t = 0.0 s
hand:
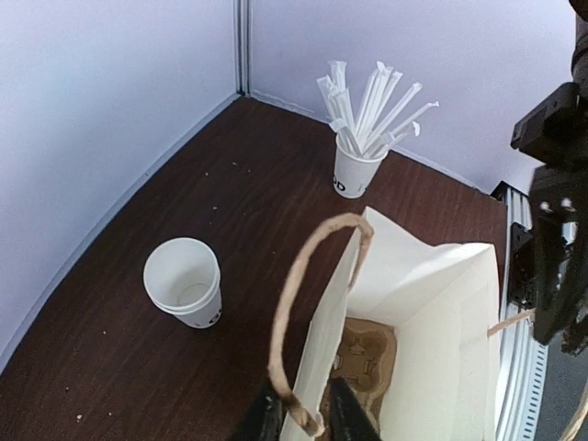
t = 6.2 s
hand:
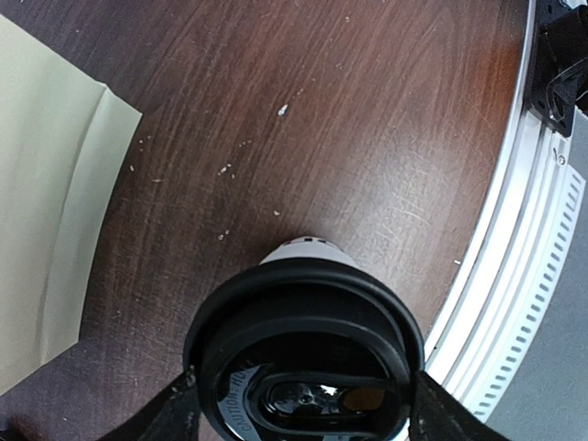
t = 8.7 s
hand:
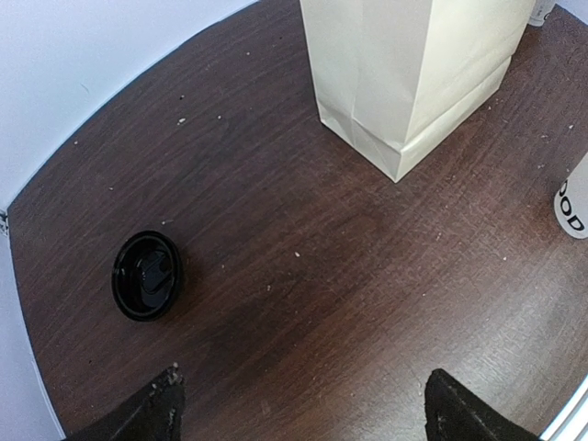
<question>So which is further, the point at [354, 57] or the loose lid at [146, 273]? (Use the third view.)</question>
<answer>the loose lid at [146, 273]</answer>
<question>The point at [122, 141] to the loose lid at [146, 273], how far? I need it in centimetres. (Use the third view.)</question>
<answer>21 cm</answer>
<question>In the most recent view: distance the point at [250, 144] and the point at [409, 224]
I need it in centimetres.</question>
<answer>19 cm</answer>
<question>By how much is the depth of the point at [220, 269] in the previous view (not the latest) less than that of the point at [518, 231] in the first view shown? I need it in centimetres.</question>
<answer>33 cm</answer>
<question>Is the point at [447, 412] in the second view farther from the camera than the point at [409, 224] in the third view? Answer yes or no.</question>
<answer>no</answer>
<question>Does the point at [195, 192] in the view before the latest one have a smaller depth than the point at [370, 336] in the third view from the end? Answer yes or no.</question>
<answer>yes</answer>
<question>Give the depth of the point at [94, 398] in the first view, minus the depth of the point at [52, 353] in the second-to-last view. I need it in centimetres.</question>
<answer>15 cm</answer>
